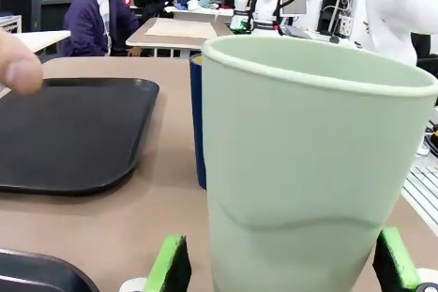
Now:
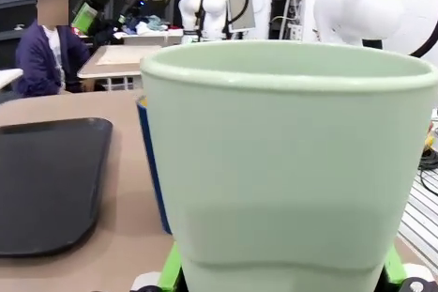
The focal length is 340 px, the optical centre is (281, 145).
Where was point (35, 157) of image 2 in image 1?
[80, 108]
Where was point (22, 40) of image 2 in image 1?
[73, 5]
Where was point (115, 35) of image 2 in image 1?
[166, 8]
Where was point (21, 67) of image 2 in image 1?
[69, 29]
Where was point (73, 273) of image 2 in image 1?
[106, 214]
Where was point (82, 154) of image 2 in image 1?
[126, 110]
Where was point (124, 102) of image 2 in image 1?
[174, 68]
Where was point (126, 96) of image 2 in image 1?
[173, 63]
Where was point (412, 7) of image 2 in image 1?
out of view
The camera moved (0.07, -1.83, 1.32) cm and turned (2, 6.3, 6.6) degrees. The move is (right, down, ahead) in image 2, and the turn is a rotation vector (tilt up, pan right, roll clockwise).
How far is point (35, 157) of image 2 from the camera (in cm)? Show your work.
Match in image 1: (80, 108)
Lens distortion: too large to triangulate
Estimated depth ≈ 38.0 cm
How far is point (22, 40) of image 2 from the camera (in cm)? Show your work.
Match in image 1: (73, 5)
Lens distortion: too large to triangulate
Estimated depth ≈ 147.5 cm
